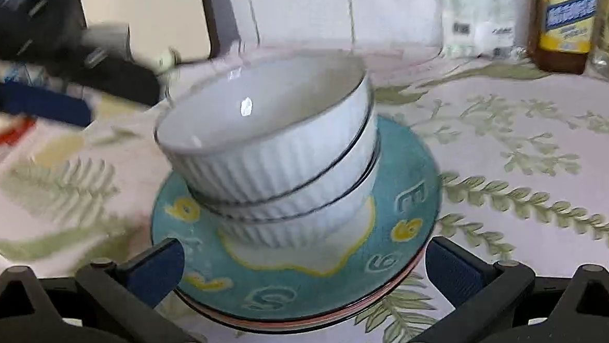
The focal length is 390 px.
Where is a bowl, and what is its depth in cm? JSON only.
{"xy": [232, 126], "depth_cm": 24.5}
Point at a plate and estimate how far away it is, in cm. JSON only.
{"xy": [241, 285], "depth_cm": 22.6}
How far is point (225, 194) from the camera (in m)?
0.187
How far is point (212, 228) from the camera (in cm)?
27.2
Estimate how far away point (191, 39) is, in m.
0.554
